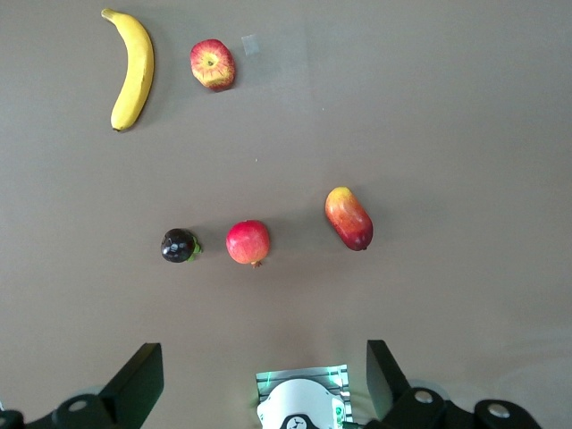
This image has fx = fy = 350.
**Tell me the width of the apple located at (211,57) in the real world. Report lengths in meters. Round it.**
0.07

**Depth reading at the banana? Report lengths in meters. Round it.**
0.57

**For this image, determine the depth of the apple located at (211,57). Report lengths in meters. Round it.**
0.53

